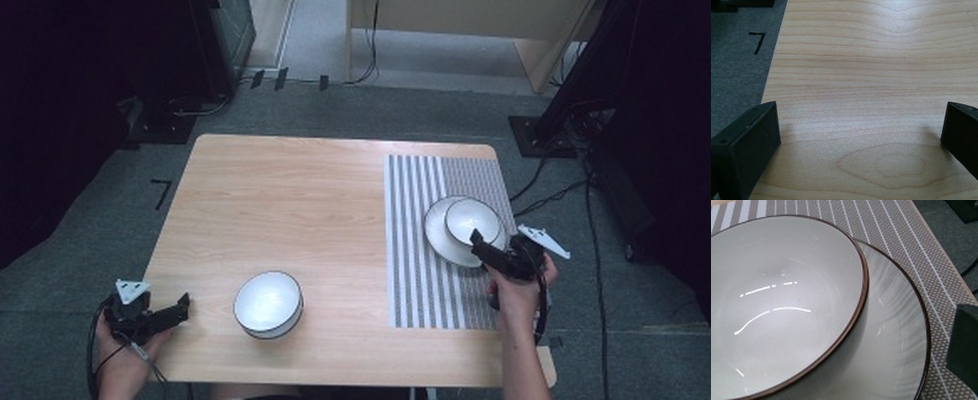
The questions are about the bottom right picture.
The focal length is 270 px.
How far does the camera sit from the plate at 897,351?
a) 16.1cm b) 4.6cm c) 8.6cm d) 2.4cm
a)
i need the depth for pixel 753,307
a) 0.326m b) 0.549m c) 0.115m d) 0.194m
d)
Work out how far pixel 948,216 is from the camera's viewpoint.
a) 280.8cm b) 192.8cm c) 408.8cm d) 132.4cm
d)
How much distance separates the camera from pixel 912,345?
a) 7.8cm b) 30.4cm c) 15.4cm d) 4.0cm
c)
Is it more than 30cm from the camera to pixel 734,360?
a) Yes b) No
b)
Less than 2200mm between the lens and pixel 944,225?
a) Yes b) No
a)
